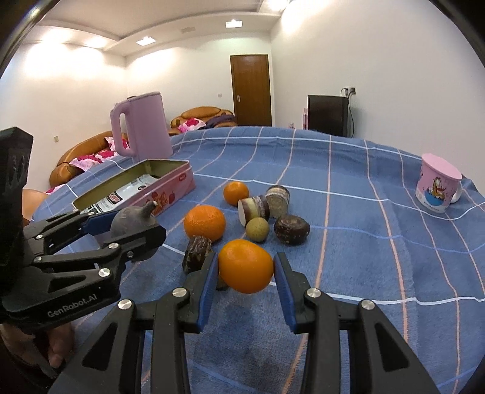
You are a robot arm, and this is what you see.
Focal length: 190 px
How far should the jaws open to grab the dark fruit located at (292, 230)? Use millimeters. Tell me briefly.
I'd put it at 36 millimeters.
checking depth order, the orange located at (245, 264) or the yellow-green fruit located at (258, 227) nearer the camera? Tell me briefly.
The orange is closer to the camera.
